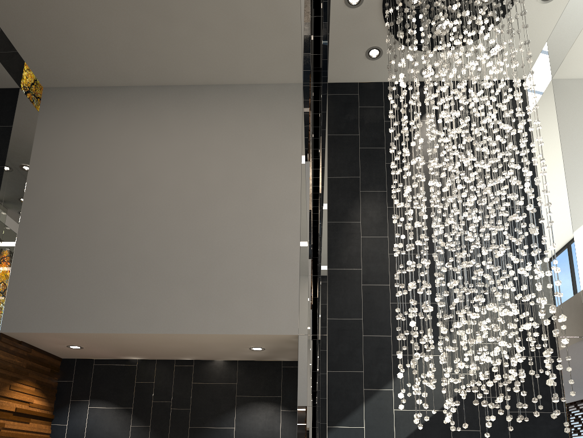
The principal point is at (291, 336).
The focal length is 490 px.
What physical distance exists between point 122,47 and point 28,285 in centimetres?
284

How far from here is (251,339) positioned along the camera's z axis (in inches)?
210

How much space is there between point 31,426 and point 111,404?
94 centimetres

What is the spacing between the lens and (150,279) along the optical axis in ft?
17.6

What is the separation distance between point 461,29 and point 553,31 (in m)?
0.97

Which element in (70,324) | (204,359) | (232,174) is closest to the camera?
(70,324)

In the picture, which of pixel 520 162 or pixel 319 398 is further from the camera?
pixel 520 162

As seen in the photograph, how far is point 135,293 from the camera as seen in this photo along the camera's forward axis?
5315 mm

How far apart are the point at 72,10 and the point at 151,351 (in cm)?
368

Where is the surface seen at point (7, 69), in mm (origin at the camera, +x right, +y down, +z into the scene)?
(-3365, -3157, 5808)

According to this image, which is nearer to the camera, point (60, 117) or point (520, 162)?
point (520, 162)

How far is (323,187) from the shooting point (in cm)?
554

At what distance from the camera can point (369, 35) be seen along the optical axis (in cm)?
525

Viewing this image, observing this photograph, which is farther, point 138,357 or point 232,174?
point 138,357

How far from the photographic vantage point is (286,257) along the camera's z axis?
17.5 ft

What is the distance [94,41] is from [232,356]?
3.85 metres

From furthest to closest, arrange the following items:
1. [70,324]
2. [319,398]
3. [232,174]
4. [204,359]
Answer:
[204,359] → [232,174] → [70,324] → [319,398]

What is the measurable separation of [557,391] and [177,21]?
542 centimetres

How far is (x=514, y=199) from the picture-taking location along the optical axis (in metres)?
3.95

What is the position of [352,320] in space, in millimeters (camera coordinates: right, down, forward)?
(639, -176, 5129)

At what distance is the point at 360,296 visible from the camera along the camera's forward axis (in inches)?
204

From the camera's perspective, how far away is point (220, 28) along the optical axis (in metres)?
5.20

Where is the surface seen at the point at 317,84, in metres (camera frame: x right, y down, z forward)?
(0.32, -3.04, 5.90)
